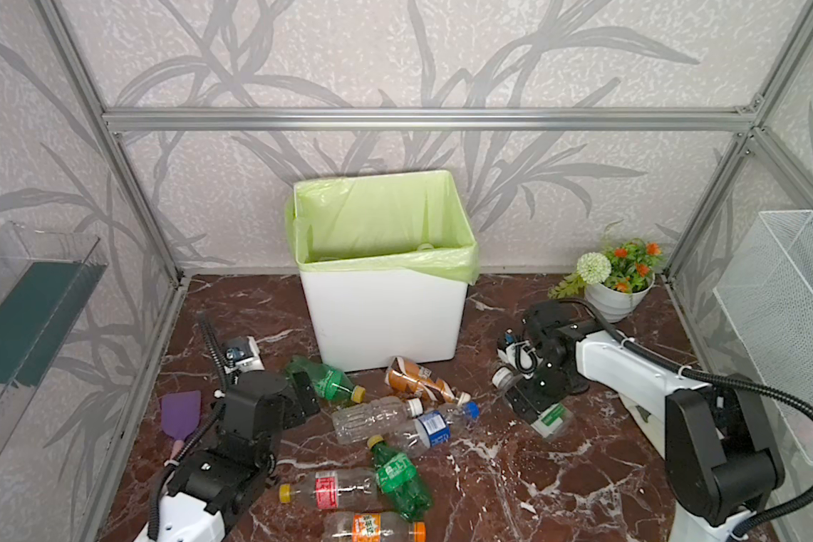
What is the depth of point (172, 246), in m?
1.215
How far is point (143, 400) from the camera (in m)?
1.042
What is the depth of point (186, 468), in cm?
56.2
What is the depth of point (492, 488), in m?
0.910
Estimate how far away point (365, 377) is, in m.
1.054
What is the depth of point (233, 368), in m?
0.658
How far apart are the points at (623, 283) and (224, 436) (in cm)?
80.7
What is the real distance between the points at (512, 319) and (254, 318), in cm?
57.2
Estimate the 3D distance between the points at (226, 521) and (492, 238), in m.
0.879
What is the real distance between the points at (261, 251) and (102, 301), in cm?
36.0
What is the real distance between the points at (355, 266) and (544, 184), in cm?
51.5
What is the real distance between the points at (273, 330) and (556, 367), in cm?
63.2
